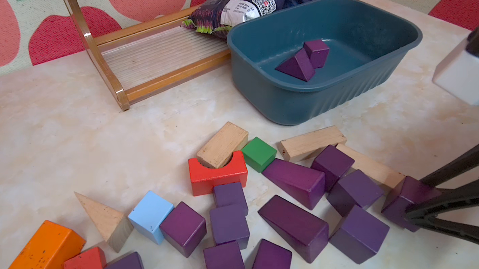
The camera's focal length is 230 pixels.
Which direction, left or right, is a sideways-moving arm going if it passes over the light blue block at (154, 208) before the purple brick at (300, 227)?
right

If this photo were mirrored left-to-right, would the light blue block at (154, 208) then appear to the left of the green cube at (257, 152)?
no

